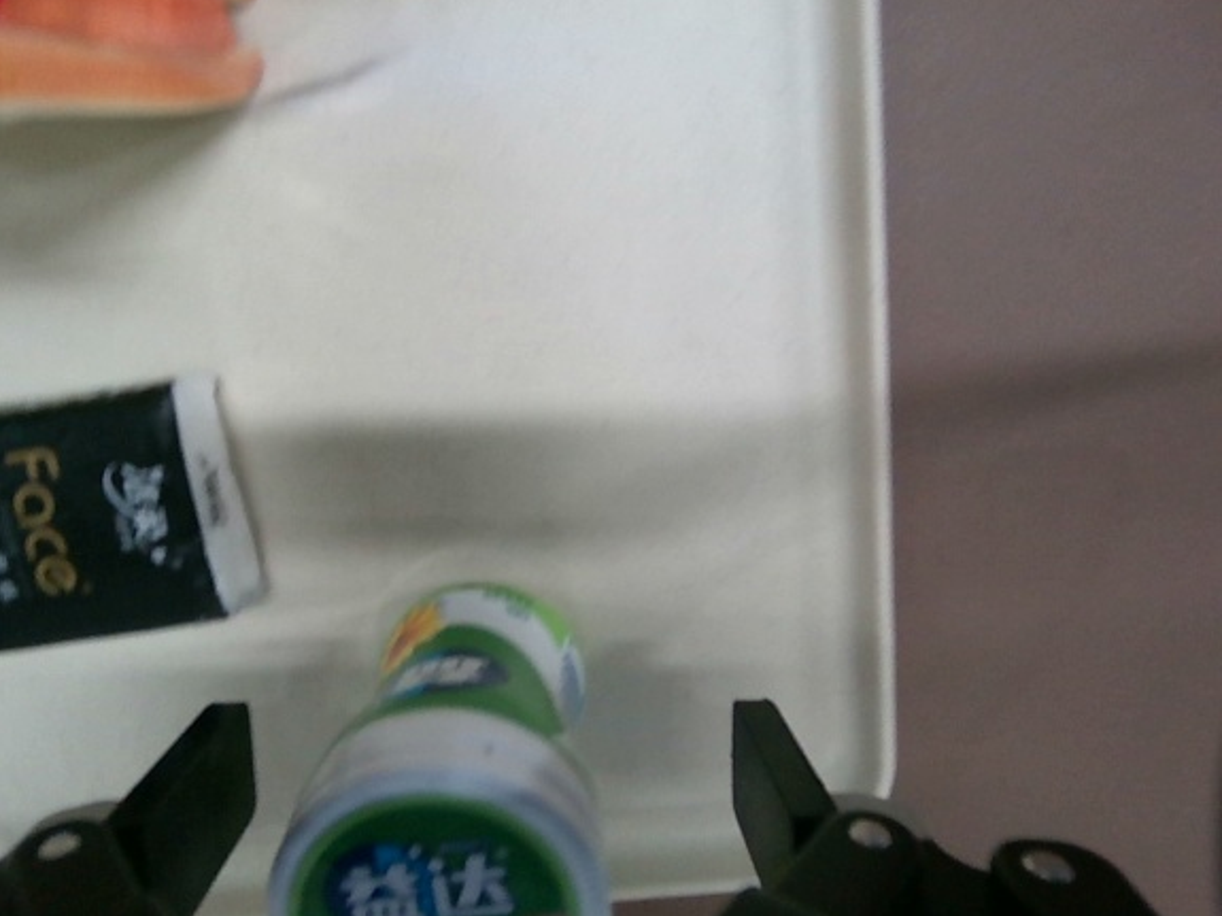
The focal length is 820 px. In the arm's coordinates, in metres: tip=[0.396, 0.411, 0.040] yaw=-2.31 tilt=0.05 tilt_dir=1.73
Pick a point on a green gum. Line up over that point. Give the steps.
Green gum: pixel (468, 812)
Going straight down, the gripper lands at: (500, 709)
Offset right in the image: about -0.001 m
Offset up in the image: about 0.003 m
Image right, in the arm's axes = (cos(yaw), sin(yaw)) = (cos(-2.31), sin(-2.31)) = (-0.674, -0.739)
Image up, in the arm's axes = (-sin(yaw), cos(yaw)) = (0.739, -0.674)
Move = offset right * image right + offset up * image up = -0.001 * (-0.674, -0.739) + 0.003 * (0.739, -0.674) = (0.003, -0.001) m
Target = tip + move = (0.396, 0.411) + (0.003, -0.001) = (0.399, 0.410) m
Distance to move = sqrt(0.003^2 + (-0.001)^2) = 0.003 m
Lined up before moving (within 0.02 m)? 0.003 < 0.02, so yes
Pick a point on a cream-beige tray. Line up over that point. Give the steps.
Cream-beige tray: pixel (606, 236)
Going straight down, the gripper lands at: (500, 709)
Offset right in the image: about 0.023 m
Offset up in the image: about 0.090 m
Image right, in the arm's axes = (cos(yaw), sin(yaw)) = (cos(-2.31), sin(-2.31)) = (-0.674, -0.739)
Image up, in the arm's axes = (-sin(yaw), cos(yaw)) = (0.739, -0.674)
Move = offset right * image right + offset up * image up = 0.023 * (-0.674, -0.739) + 0.090 * (0.739, -0.674) = (0.051, -0.078) m
Target = tip + move = (0.396, 0.411) + (0.051, -0.078) = (0.447, 0.333) m
Distance to move = sqrt(0.051^2 + (-0.078)^2) = 0.093 m
Lined up before moving (within 0.02 m)? 0.093 >= 0.02, so no
